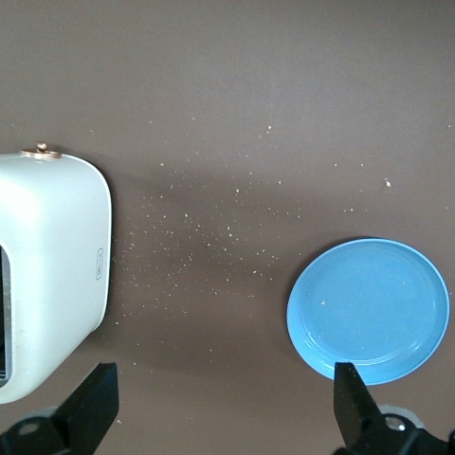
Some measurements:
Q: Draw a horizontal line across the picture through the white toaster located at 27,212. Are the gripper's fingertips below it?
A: yes
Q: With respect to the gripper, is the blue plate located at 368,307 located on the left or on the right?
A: right
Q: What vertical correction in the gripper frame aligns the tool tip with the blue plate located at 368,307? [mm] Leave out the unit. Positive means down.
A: 61
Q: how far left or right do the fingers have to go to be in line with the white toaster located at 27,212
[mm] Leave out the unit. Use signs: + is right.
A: -170
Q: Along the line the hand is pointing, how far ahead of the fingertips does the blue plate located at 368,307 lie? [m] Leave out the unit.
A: 0.298
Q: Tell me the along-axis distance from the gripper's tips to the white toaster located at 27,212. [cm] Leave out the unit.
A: 13.5
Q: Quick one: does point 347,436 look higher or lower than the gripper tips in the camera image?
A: lower
